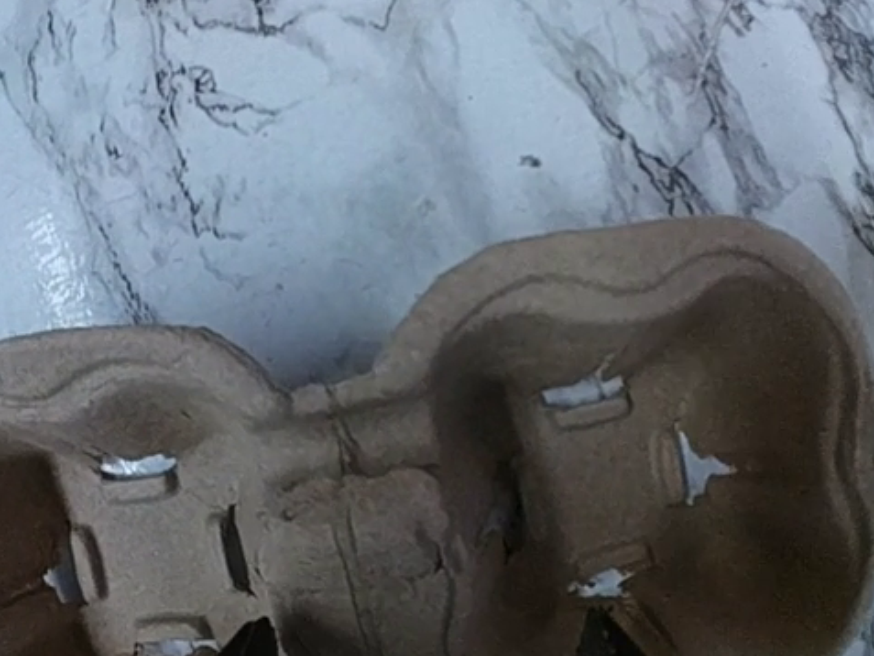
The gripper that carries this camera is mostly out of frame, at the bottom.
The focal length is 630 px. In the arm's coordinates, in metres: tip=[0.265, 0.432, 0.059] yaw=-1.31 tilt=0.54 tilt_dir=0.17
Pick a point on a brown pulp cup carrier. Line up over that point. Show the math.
Brown pulp cup carrier: at (426, 515)
Spot straight below the gripper: (427, 648)
Offset right in the image ≈ 0.000 m
Offset up in the image ≈ 0.023 m
Image right, in the arm's axes = (cos(yaw), sin(yaw)) = (cos(-1.31), sin(-1.31)) = (0.258, -0.966)
Image up, in the arm's axes = (-sin(yaw), cos(yaw)) = (0.966, 0.258)
Move = offset right × image right + offset up × image up = 0.000 × (0.258, -0.966) + 0.023 × (0.966, 0.258) = (0.022, 0.006) m
Goal = tip + move = (0.265, 0.432) + (0.022, 0.006) = (0.287, 0.438) m
Distance to move = √(0.022² + 0.006²) = 0.023 m
Lined up before the move (within 0.02 m)? 0.023 ≥ 0.02, so no
